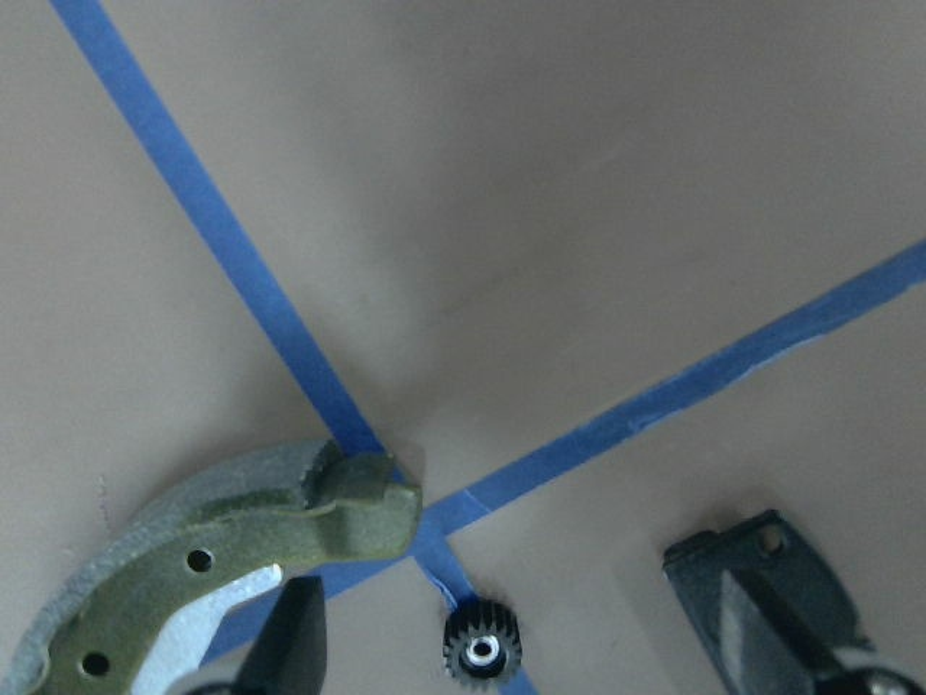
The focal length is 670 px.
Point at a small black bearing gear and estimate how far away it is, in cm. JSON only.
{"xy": [481, 630], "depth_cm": 18.2}
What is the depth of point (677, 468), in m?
0.184
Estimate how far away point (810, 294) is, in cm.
17.5
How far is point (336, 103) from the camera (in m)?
0.165
